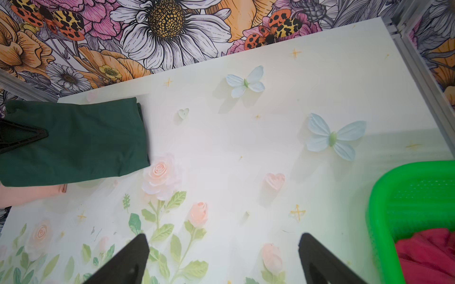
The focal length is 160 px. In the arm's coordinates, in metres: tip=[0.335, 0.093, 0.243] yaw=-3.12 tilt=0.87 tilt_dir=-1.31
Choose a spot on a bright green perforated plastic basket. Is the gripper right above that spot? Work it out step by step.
Bright green perforated plastic basket: pixel (411, 205)
Where the gripper would land: (257, 223)
Offset right in the image ≈ 0.242 m
Offset up in the image ≈ 0.029 m
Image right, in the arm's axes = (cos(yaw), sin(yaw)) = (cos(-3.12), sin(-3.12)) = (-1.000, -0.022)
Image up, in the arm's axes = (-sin(yaw), cos(yaw)) = (0.022, -1.000)
Move = offset right × image right + offset up × image up = 0.242 × (-1.000, -0.022) + 0.029 × (0.022, -1.000) = (-0.241, -0.034) m
New position = tip + move = (0.335, 0.093) + (-0.241, -0.034) = (0.094, 0.059) m
Length of the move = √((-0.241)² + (-0.034)²) = 0.243 m
Lined up (within 0.02 m)? 0.243 ≥ 0.02, so no
